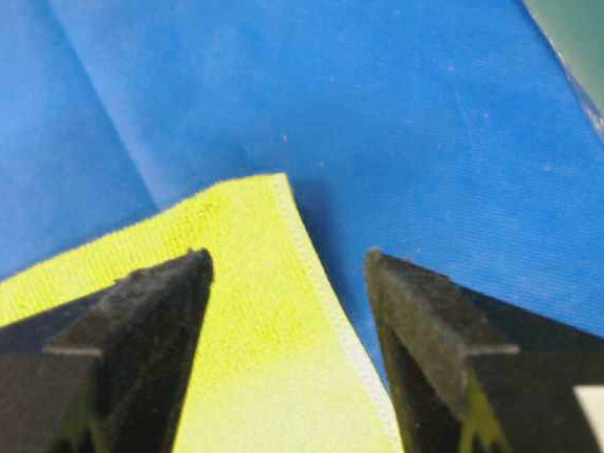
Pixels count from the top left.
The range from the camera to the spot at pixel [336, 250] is 261 millimetres.
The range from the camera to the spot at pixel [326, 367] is 246 millimetres.
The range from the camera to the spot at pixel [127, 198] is 265 millimetres.
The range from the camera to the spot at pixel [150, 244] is 255 millimetres.
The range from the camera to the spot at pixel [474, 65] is 286 millimetres.
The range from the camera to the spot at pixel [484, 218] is 266 millimetres.
